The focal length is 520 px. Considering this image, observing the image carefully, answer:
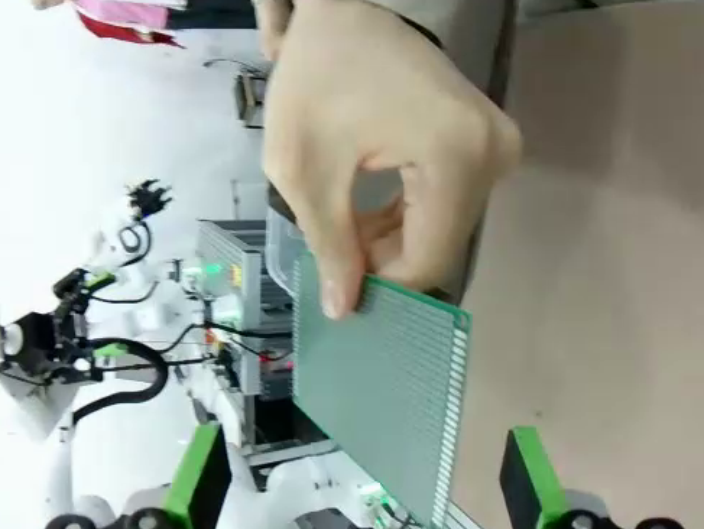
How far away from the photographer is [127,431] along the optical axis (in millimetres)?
3052

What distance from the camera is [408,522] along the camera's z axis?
2.971 feet

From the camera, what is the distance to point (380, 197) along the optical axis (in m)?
0.449

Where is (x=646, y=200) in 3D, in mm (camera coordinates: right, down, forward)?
(250, -57, 388)

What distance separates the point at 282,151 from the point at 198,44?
311.8cm

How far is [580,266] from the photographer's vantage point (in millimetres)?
456

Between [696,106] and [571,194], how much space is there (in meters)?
0.155

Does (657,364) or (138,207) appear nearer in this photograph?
(657,364)

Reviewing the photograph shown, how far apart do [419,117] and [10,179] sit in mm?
3010

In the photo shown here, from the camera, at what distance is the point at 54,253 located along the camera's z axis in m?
2.662

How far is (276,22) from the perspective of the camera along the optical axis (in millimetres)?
560

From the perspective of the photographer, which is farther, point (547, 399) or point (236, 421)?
point (236, 421)

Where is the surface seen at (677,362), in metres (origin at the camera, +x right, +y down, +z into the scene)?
(0.269, 0.077, 0.363)

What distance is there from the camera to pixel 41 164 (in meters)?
2.522

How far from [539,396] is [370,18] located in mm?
435

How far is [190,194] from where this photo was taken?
3.039 meters
